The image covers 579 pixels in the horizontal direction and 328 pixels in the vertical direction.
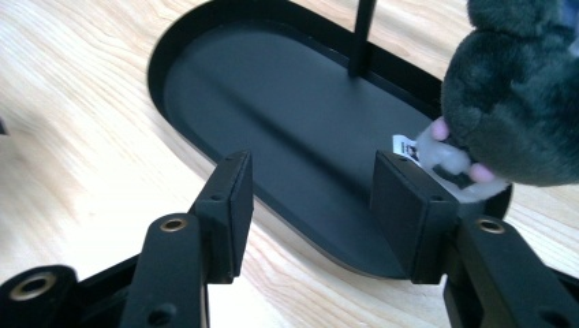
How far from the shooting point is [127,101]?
0.274m

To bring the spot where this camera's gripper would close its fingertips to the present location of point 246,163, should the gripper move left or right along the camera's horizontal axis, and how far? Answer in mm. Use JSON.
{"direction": "left", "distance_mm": 23}

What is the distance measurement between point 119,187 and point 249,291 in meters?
0.135

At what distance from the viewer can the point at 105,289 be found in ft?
0.207

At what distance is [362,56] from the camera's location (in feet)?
0.800

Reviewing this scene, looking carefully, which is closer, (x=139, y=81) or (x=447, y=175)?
(x=447, y=175)

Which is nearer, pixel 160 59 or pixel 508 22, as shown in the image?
pixel 508 22

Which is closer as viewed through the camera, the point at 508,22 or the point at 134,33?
the point at 508,22

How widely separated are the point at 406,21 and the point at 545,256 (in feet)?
0.753

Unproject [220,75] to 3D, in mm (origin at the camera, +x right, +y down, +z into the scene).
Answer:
(-63, -81, 274)

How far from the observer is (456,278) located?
0.230 feet

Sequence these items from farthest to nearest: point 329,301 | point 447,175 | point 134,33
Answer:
point 134,33 → point 329,301 → point 447,175

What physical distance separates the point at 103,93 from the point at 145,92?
0.042 meters

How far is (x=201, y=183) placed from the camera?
0.237 metres

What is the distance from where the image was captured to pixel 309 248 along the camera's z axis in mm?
212

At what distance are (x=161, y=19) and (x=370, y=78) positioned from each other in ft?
0.744

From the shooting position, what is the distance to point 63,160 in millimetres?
255

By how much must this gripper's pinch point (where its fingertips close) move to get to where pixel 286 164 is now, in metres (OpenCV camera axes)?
(-0.011, -0.006, 0.124)

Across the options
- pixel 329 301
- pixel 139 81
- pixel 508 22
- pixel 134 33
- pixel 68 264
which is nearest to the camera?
pixel 508 22

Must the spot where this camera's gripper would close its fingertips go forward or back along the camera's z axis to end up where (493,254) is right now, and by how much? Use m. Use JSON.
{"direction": "back", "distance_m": 0.053}

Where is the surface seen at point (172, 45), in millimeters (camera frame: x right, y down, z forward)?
(-107, -109, 272)

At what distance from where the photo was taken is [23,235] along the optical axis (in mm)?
231

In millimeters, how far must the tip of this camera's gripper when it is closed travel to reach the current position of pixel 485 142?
76

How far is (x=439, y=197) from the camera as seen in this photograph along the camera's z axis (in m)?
0.075

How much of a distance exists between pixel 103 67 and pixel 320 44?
215 mm

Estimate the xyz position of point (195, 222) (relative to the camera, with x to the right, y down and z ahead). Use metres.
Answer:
(-0.022, 0.014, 0.070)
